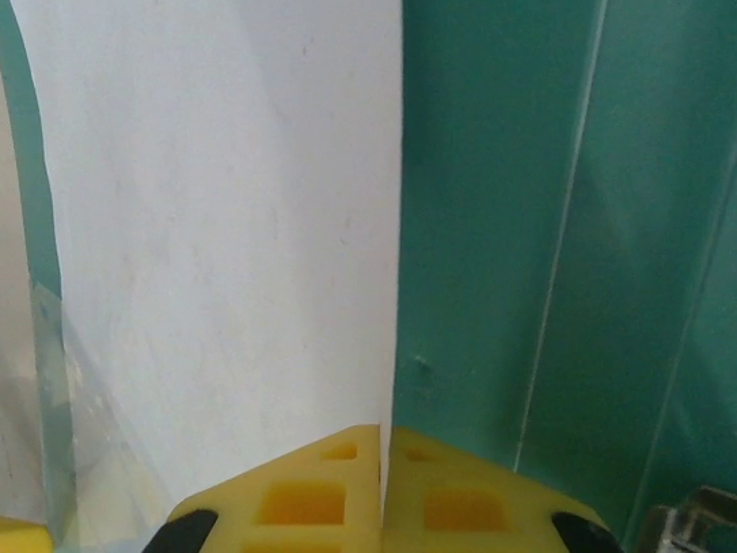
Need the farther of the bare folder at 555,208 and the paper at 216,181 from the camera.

the paper

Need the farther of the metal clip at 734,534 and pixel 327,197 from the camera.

pixel 327,197

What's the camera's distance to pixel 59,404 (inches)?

9.7 inches

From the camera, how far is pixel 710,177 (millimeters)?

68 millimeters

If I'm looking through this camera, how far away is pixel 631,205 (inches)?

2.9 inches

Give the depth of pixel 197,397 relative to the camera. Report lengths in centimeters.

16.1 centimeters

